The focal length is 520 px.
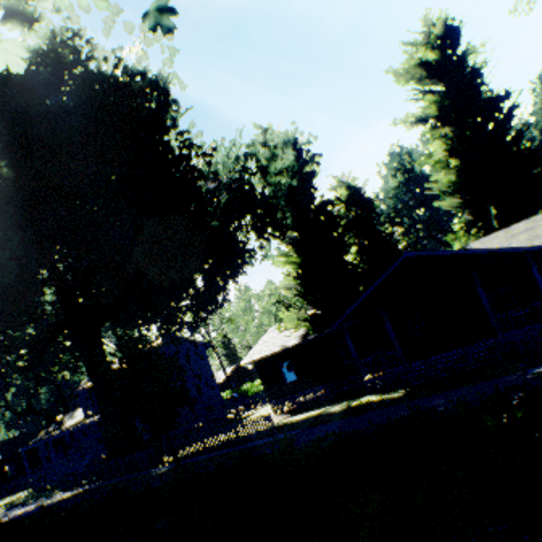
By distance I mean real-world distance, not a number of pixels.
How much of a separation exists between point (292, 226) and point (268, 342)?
9336 mm

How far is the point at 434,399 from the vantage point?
20.8 meters

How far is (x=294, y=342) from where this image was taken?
3651 cm

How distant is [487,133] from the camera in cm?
4029

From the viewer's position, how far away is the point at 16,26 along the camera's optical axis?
209 inches

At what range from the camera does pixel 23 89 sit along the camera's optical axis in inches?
1046

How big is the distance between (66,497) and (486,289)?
2891 cm

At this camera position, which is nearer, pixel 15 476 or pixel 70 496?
pixel 70 496

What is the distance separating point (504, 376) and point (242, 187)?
64.7 ft

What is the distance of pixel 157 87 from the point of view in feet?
89.7

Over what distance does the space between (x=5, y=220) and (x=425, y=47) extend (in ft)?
110

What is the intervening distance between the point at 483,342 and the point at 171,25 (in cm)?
2448

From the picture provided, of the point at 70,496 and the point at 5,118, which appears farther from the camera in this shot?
the point at 70,496

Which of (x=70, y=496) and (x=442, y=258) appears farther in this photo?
(x=70, y=496)

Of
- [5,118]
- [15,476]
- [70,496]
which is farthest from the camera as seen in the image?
[15,476]

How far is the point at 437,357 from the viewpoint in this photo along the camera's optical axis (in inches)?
1091

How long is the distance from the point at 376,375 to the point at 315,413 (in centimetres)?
438

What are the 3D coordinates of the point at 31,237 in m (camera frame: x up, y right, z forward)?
(1.76, -13.39, 27.99)

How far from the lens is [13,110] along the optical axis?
2631 centimetres

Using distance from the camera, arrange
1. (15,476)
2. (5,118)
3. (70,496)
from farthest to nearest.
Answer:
1. (15,476)
2. (70,496)
3. (5,118)

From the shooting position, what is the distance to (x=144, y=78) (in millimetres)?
26753

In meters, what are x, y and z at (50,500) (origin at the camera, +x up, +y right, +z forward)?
(-15.66, -14.97, 32.42)

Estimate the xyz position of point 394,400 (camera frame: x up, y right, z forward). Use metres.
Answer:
(-6.22, 5.73, 24.39)
